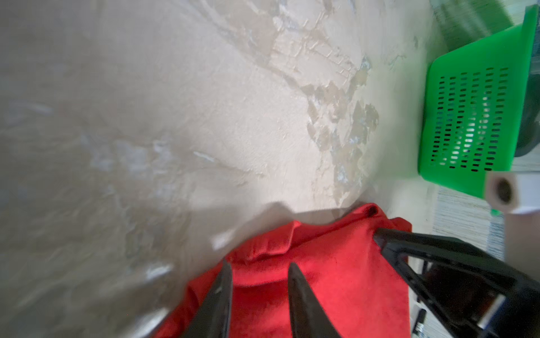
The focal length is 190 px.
If the gripper is at the image centre, which way, right or left, must it move in the image to reach the green basket @ (477, 78)?

right

With pixel x increasing to the right, is the image centre's x minus the green basket @ (477, 78)'s x-coordinate positive or negative?

negative

